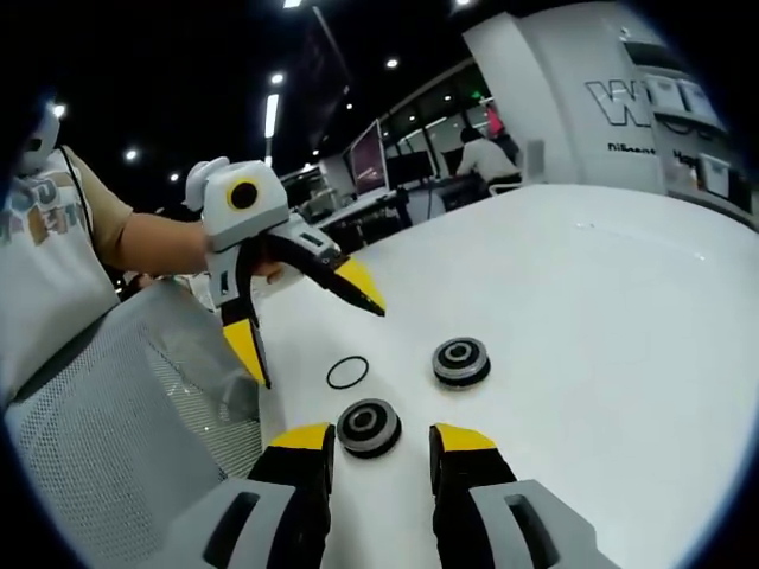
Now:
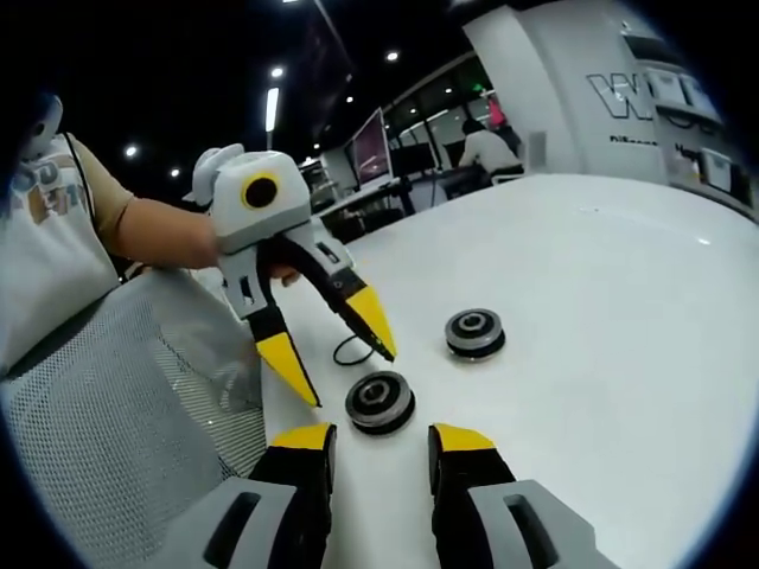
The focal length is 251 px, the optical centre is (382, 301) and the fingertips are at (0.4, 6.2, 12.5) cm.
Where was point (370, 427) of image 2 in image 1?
[360, 451]
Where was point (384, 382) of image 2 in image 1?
[372, 409]
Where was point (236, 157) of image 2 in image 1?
[223, 167]
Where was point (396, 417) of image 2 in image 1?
[384, 442]
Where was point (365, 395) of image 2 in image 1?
[355, 422]
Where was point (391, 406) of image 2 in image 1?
[379, 432]
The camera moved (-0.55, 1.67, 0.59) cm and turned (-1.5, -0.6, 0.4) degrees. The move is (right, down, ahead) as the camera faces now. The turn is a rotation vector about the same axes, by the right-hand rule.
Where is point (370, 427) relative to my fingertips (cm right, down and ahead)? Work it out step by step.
Same point in image 1: (360, 451)
Lens distortion: too large to triangulate
Depth ≈ 13.1 cm
Right of the camera ≈ -0.7 cm
Down from the camera ≈ 7.2 cm
From the fingertips = (right, down, depth) - fingertips = (-0.7, 7.2, 13.1) - (0.4, 6.2, 12.5) = (-1.1, 1.0, 0.6) cm
Would the fingertips close on that exact spot? maybe
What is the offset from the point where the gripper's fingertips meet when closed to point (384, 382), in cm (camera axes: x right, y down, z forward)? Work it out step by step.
Same point in image 1: (372, 409)
Lens distortion: too large to triangulate
Depth ≈ 15.0 cm
Right of the camera ≈ 0.1 cm
Down from the camera ≈ 5.0 cm
From the fingertips = (right, down, depth) - fingertips = (0.1, 5.0, 15.0) - (0.4, 6.2, 12.5) = (-0.3, -1.2, 2.5) cm
Would the fingertips close on that exact spot? no
